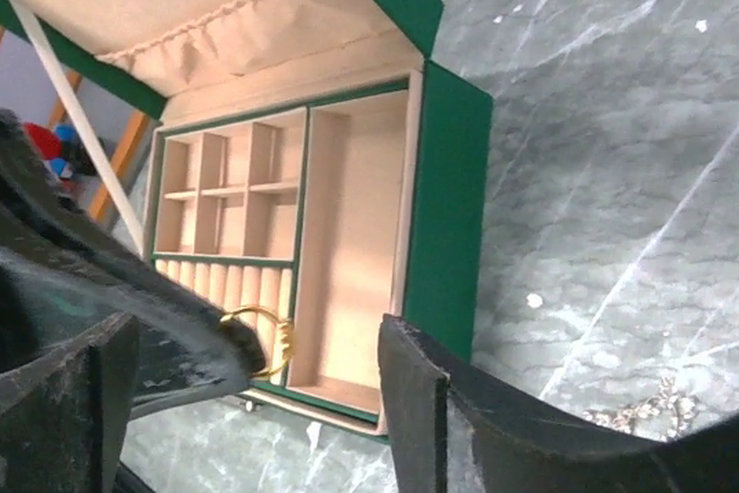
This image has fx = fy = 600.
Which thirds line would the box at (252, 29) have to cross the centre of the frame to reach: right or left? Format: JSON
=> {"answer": "right"}
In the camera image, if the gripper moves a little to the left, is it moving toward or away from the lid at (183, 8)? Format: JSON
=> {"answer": "toward"}
